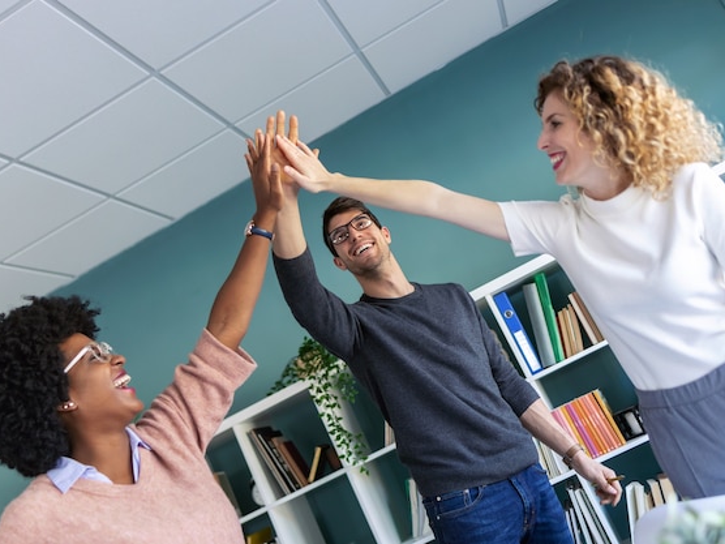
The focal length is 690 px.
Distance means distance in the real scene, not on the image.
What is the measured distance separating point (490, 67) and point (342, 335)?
2055mm

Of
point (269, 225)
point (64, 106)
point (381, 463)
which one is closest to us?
point (269, 225)

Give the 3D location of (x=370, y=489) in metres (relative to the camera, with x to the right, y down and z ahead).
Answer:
(0.04, 0.94, 2.97)

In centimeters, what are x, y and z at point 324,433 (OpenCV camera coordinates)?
(-19, 80, 338)

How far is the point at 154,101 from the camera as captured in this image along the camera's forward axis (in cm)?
275

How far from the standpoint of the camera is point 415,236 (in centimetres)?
340

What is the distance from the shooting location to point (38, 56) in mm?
2229

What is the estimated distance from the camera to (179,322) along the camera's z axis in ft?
12.3

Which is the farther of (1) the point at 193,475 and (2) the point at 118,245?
(2) the point at 118,245

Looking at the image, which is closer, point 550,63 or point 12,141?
point 12,141

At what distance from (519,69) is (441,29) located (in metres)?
0.48

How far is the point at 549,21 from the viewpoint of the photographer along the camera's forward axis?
335cm

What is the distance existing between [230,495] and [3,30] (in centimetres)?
223

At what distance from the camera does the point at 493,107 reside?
3384 millimetres

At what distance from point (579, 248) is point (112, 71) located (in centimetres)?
187

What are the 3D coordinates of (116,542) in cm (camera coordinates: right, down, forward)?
(-47, 52, 132)

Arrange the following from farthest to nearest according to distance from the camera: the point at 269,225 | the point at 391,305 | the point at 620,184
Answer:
the point at 391,305, the point at 269,225, the point at 620,184

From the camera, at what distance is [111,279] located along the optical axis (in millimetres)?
3875

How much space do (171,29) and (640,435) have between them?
7.71 feet

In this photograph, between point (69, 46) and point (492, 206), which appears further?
point (69, 46)

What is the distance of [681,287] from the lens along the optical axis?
1229 mm

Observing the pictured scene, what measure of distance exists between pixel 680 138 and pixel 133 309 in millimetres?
3176

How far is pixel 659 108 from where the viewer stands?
1348 mm
